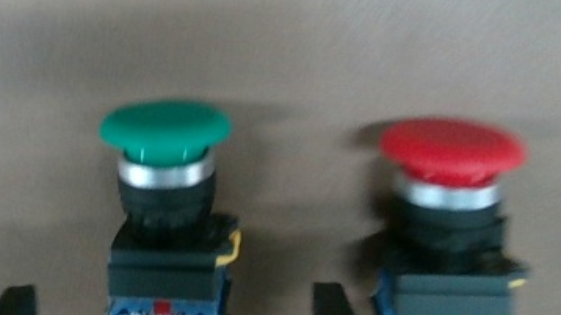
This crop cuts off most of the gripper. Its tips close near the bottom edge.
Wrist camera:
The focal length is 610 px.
Q: Determine the lateral and vertical displacement of the end effector required to align it with the red-capped button at pixel (450, 234) in the end effector's frame.
(A) left by 8 cm, then up by 2 cm
(B) right by 8 cm, then up by 2 cm
A: (B) right by 8 cm, then up by 2 cm
Q: What is the distance that the fingertips are from the green-capped button at pixel (163, 234)?
(A) 1 cm
(B) 2 cm
A: (B) 2 cm
